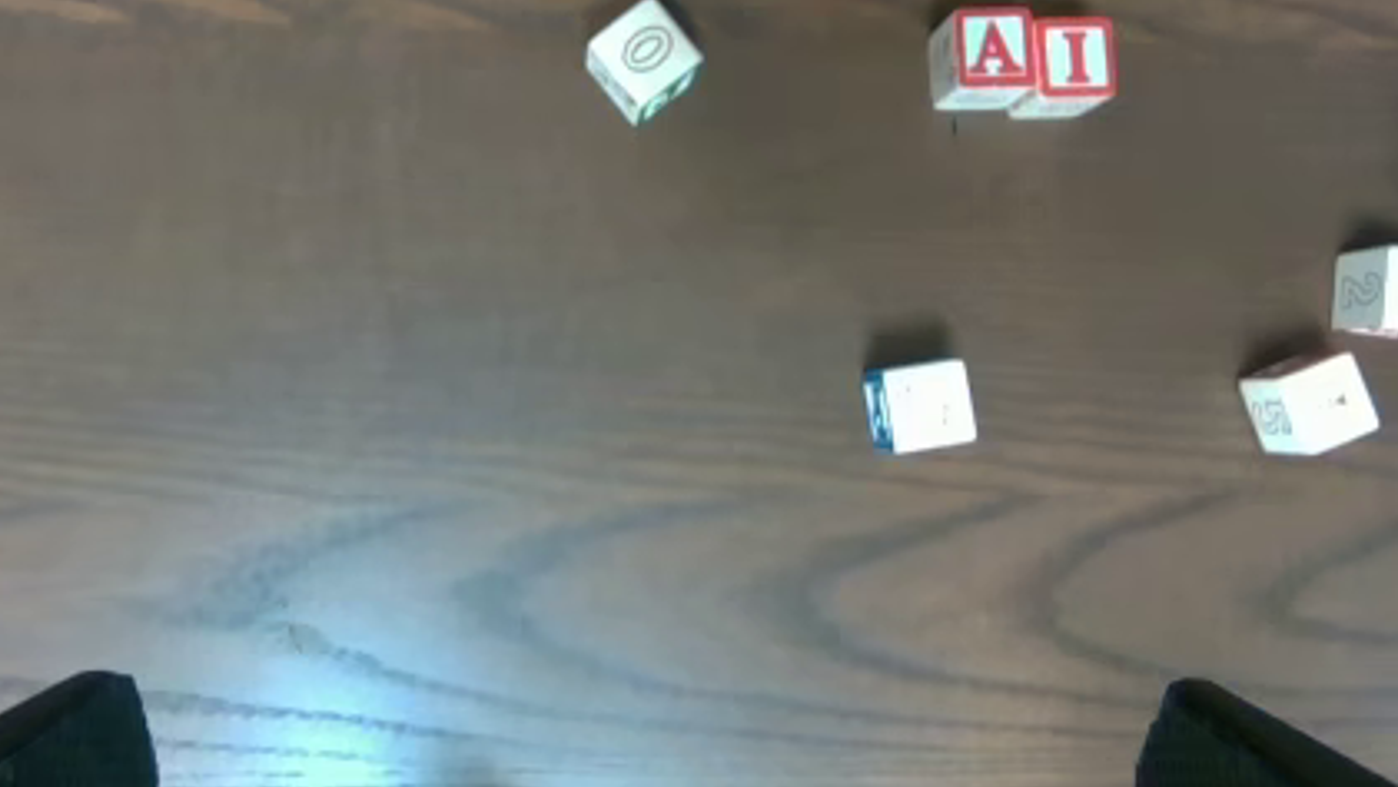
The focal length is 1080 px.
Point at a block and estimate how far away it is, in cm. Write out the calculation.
Pixel: (639, 61)
Edge pixels: (604, 91), (683, 30)
Apparent span = sqrt((683 - 604)^2 + (91 - 30)^2) = 100 px
Physical span ≈ 3.5 cm
Depth = focal length * physical span / apparent span = 1080 * 3.5 / 100 = 37.8 cm
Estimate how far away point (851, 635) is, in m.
0.411
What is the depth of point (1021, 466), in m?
0.418
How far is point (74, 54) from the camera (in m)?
0.403
